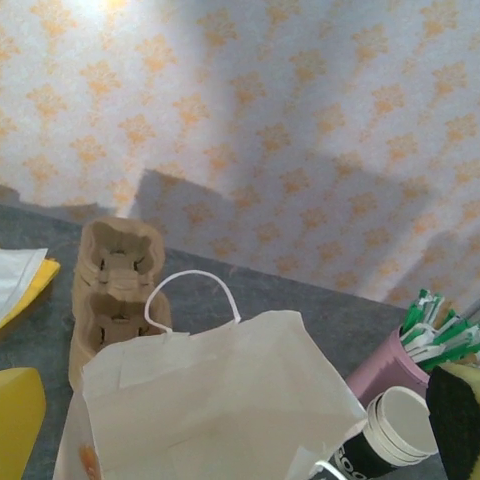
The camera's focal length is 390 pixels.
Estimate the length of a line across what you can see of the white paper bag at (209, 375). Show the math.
Physical span ≈ 20.9 cm
Endpoints: (83, 375), (339, 375)
Apparent span = 339 - 83 = 256 px
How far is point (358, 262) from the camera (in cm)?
83.6
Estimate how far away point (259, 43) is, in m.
0.562
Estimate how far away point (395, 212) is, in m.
0.757
